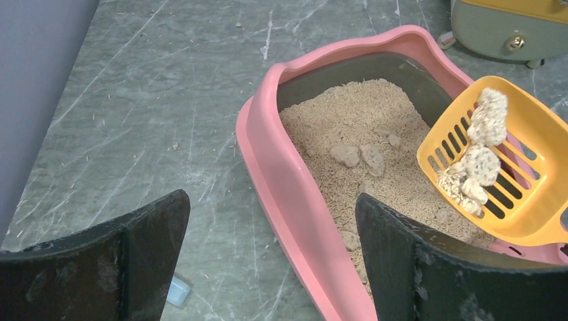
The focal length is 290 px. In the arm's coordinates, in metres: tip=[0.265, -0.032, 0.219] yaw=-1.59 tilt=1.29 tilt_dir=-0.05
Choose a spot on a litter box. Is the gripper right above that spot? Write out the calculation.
Litter box: pixel (399, 56)
Spot straight below the gripper: (262, 246)
Offset right in the picture ≈ 0.170 m
Offset up in the picture ≈ 0.237 m
Picture right, in the arm's axes = (cos(yaw), sin(yaw)) = (cos(-1.59), sin(-1.59)) = (-0.019, -1.000)
Picture up, in the arm's axes = (-sin(yaw), cos(yaw)) = (1.000, -0.019)
Move = offset right · picture right + offset up · picture up = 0.170 · (-0.019, -1.000) + 0.237 · (1.000, -0.019) = (0.234, -0.175) m
New position = tip + move = (0.265, -0.032) + (0.234, -0.175) = (0.499, -0.207) m
Length of the move = √(0.234² + (-0.175)²) = 0.292 m
Lined up (within 0.02 m)? 0.292 ≥ 0.02, so no
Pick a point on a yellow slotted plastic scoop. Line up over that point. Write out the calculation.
Yellow slotted plastic scoop: pixel (525, 205)
Spot straight below the gripper: (262, 246)
Offset right in the picture ≈ 0.200 m
Offset up in the picture ≈ 0.015 m
Picture right, in the arm's axes = (cos(yaw), sin(yaw)) = (cos(-1.59), sin(-1.59)) = (-0.019, -1.000)
Picture up, in the arm's axes = (-sin(yaw), cos(yaw)) = (1.000, -0.019)
Move = offset right · picture right + offset up · picture up = 0.200 · (-0.019, -1.000) + 0.015 · (1.000, -0.019) = (0.011, -0.200) m
New position = tip + move = (0.265, -0.032) + (0.011, -0.200) = (0.276, -0.232) m
Length of the move = √(0.011² + (-0.200)²) = 0.200 m
Lined up already (within 0.02 m)? 0.200 ≥ 0.02, so no
